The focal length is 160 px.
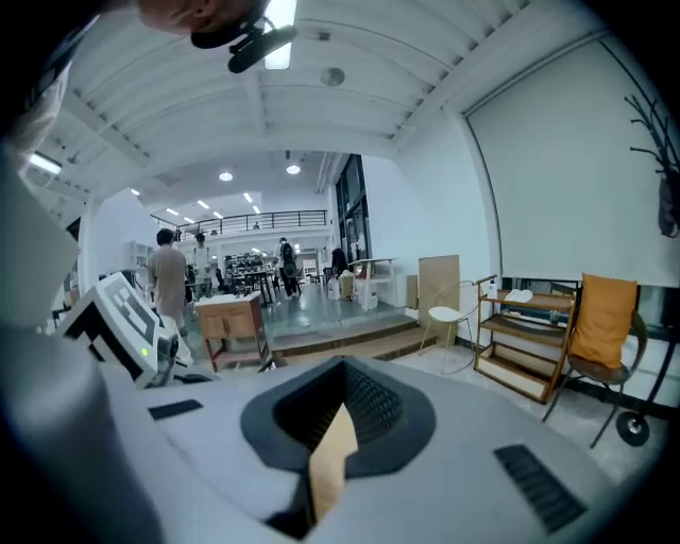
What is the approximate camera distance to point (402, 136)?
1844 mm

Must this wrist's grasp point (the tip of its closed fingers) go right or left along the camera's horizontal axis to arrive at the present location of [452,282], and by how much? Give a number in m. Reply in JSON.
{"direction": "right", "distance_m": 1.206}

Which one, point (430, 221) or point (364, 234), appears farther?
point (364, 234)

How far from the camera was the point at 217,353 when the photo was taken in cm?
144.6

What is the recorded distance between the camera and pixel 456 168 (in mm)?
1289

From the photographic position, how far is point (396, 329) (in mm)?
1876

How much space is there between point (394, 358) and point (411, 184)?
225.6cm

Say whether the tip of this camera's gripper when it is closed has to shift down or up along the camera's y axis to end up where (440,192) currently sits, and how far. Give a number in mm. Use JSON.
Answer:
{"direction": "up", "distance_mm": 1018}

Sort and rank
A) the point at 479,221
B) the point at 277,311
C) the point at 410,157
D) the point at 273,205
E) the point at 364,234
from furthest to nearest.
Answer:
the point at 273,205
the point at 364,234
the point at 277,311
the point at 410,157
the point at 479,221

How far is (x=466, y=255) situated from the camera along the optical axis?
54.17 inches

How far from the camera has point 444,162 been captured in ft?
4.615

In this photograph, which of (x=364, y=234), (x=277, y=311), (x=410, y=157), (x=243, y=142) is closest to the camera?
(x=243, y=142)

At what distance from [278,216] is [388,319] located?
484.6cm

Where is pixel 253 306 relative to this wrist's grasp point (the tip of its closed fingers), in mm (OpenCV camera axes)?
(-888, 254, 1363)

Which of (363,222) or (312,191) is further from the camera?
(312,191)

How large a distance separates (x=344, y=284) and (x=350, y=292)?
0.208 meters

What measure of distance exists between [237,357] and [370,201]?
3.559m

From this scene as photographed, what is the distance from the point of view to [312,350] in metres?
1.616

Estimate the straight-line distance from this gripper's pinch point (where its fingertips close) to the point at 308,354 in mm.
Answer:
1717

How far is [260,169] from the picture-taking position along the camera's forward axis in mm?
4676

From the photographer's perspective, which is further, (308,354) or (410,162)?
(410,162)

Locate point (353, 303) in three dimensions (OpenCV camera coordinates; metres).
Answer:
(0.191, 0.508, 2.923)

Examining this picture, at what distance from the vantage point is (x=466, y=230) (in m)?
1.339

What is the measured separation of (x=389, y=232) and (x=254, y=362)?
9.170ft

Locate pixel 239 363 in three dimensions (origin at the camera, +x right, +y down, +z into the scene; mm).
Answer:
(-1190, 1014, 1525)

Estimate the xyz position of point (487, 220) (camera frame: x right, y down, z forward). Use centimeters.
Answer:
(131.9, -50.8, 113.1)

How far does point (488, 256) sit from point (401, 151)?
6.637ft
